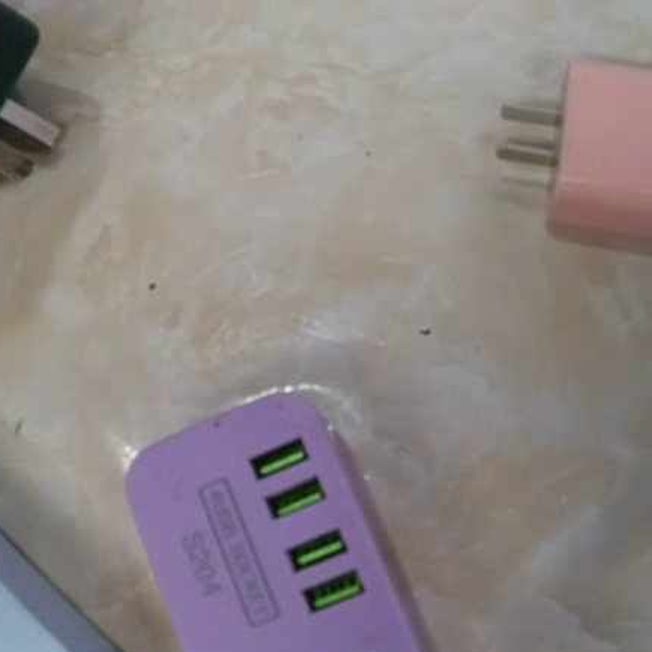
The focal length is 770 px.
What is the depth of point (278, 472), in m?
0.168
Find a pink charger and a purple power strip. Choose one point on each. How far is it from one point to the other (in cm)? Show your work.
Pink charger: at (633, 153), depth: about 17.1 cm
Purple power strip: at (295, 630), depth: about 16.0 cm
Difference in the image plane: about 13.6 cm
Depth difference = 17.1 - 16.0 = 1.1 cm
Straight-line distance = sqrt(difference in the image plane^2 + depth difference^2) = sqrt(13.6^2 + 1.1^2) = 13.6 cm
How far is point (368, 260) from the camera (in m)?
0.207
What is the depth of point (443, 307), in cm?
20.0
